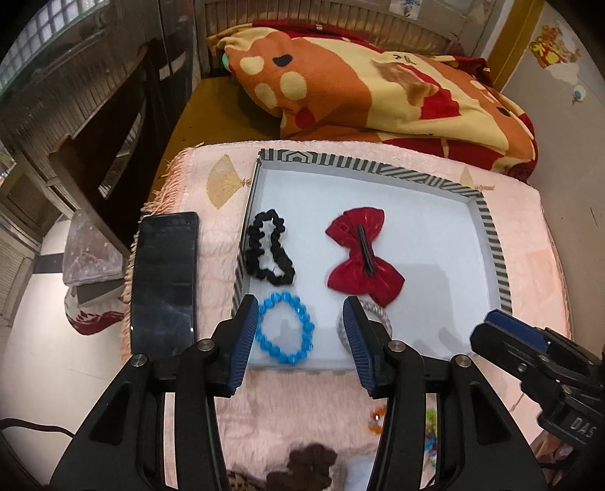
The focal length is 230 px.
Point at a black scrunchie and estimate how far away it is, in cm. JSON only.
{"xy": [269, 251], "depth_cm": 23.3}
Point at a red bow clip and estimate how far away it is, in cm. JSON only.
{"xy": [363, 257], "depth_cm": 22.5}
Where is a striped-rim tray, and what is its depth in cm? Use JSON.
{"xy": [492, 242], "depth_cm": 24.6}
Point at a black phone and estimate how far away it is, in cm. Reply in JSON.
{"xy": [165, 280], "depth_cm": 20.5}
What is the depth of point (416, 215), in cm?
27.4
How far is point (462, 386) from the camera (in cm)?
5.2
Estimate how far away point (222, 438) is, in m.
0.15
